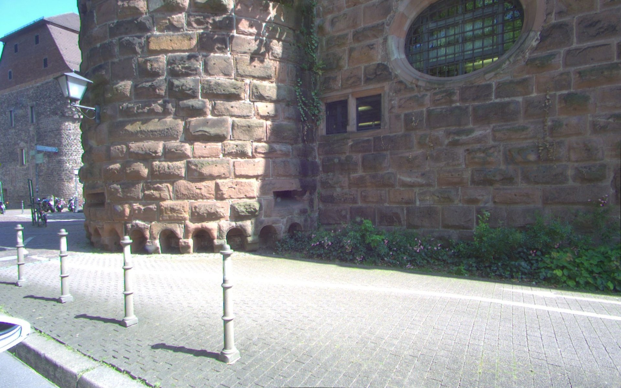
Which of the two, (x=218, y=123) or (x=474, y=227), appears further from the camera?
(x=218, y=123)

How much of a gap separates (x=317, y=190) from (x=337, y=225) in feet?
3.19

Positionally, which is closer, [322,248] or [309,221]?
[322,248]

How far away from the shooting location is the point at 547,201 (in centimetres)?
570

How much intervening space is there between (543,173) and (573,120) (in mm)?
942

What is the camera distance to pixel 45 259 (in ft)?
21.7

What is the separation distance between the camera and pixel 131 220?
273 inches

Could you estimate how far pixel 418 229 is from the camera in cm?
692

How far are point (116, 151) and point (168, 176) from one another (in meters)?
1.40

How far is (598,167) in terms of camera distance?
5.32 metres

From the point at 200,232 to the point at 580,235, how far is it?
290 inches

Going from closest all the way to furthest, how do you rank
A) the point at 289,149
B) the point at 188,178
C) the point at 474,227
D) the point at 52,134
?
the point at 474,227, the point at 188,178, the point at 289,149, the point at 52,134

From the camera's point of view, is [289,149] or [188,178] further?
[289,149]

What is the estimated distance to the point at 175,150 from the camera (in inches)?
260

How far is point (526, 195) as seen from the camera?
5.87 meters

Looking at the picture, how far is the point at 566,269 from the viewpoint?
470cm

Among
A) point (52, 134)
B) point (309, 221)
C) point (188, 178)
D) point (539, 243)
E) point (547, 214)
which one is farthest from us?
point (52, 134)

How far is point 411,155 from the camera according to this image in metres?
6.91

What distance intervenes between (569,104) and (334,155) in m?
4.59

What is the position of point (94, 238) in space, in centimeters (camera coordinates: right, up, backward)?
(-529, -91, -776)

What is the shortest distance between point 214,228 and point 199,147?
169 centimetres

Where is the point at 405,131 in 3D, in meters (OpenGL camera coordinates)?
(2.07, 1.46, -6.99)

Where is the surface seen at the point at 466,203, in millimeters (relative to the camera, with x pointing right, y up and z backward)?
(3143, -65, -6394)
